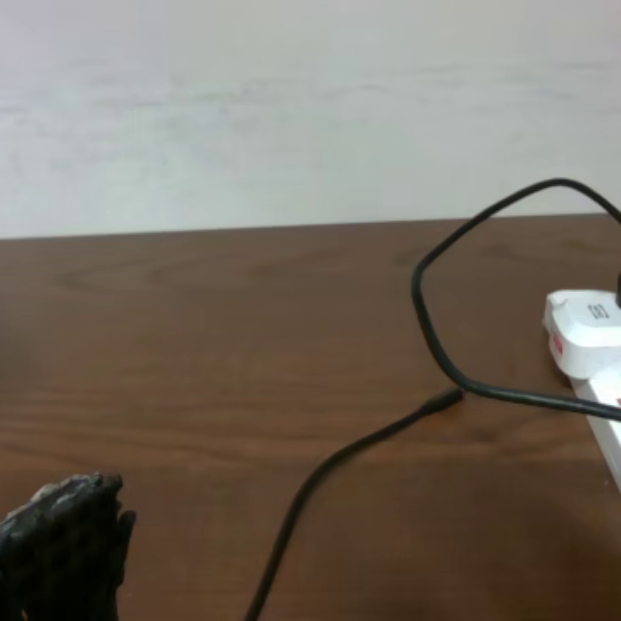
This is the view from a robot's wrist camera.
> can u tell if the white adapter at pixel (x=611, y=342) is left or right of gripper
right
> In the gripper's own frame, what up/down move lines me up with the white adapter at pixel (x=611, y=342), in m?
down 0.083
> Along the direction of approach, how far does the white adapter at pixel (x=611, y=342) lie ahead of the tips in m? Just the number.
0.219
